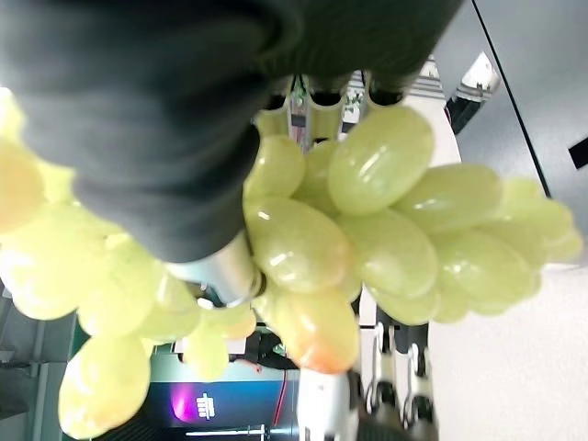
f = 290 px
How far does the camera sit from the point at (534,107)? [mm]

About 452 millimetres.

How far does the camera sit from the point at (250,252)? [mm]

About 84 millimetres.

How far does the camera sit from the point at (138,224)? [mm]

About 61 millimetres.

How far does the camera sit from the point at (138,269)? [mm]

About 95 millimetres.

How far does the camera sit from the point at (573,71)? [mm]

About 390 millimetres.

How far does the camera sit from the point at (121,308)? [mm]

About 95 millimetres.

